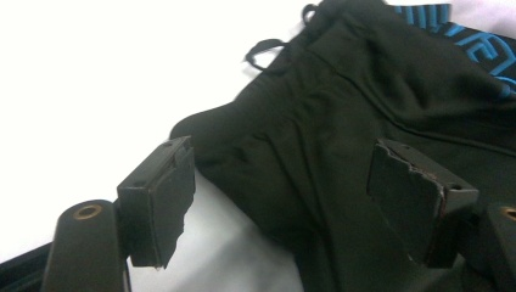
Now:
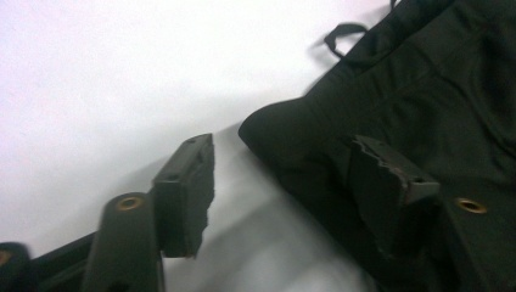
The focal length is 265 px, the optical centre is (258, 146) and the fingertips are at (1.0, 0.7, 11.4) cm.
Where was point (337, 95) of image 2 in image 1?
[256, 99]
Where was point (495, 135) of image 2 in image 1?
[388, 115]
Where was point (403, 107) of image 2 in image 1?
[310, 103]
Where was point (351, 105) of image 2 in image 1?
[267, 106]
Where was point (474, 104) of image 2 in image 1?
[367, 92]
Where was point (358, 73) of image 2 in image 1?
[274, 80]
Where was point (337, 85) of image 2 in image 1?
[256, 92]
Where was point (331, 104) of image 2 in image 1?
[250, 107]
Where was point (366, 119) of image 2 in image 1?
[280, 116]
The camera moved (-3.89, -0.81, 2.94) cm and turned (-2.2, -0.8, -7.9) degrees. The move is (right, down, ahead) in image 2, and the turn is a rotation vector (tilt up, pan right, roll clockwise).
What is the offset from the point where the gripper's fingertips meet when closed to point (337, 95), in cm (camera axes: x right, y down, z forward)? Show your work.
Match in image 1: (256, 99)
Lens distortion: small
With the camera's turn undone = (256, 99) rotated by (2.2, 0.8, 7.9) degrees = (267, 89)
Shift in x = 267 - 337 = -70 px
Pixels from centre = 267 - 258 = 9 px
Depth = (focal length · move right - pixels from centre · move ahead) / shift = (265 · (-3.89) - 9 · 2.94) / (-70) = (-1030.85 - 26.46) / (-70) = -1057.31 / (-70) = 15.1 cm
Right of the camera = (x - centre x) · depth / focal length = (337 - 258) · 15.1 / 265 = 4.5 cm
Down from the camera = (y - centre y) · depth / focal length = (95 - 146) · 15.1 / 265 = -2.9 cm
From the fingertips = (right, down, depth) - fingertips = (4.5, -2.9, 15.1) - (1.0, 0.7, 11.4) = (3.5, -3.6, 3.7) cm
Would closing now pinch that exact spot? no
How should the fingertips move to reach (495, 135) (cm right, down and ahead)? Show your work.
Match in image 1: (388, 115)
Lens distortion: small
With the camera's turn undone = (388, 115) rotated by (2.2, 0.8, 7.9) degrees = (397, 123)
Shift in x = 397 - 495 = -98 px
Pixels from centre = 397 - 258 = 139 px
Depth = (focal length · move right - pixels from centre · move ahead) / shift = (265 · (-3.89) - 139 · 2.94) / (-98) = (-1030.85 - 408.66) / (-98) = -1439.51 / (-98) = 14.7 cm
Right of the camera ≈ 13.3 cm
Down from the camera ≈ -0.6 cm
From the fingertips = (right, down, depth) - fingertips = (13.3, -0.6, 14.7) - (1.0, 0.7, 11.4) = (12.3, -1.3, 3.3) cm
Would closing now pinch that exact spot? no
